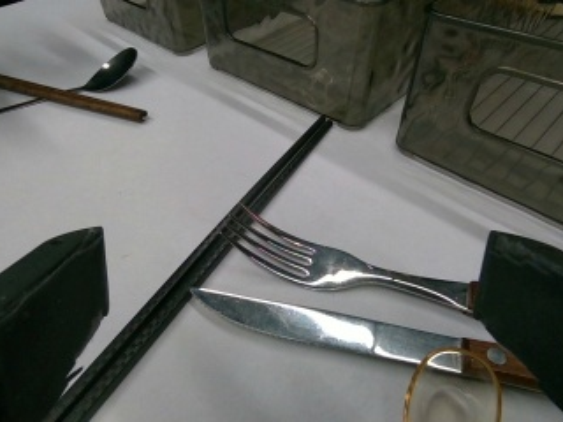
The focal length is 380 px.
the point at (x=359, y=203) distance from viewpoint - 0.202 m
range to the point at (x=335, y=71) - 0.225 m
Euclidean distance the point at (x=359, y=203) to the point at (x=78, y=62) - 0.290 m
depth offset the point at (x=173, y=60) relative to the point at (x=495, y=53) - 0.158 m
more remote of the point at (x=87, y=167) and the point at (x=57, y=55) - The point at (x=57, y=55)
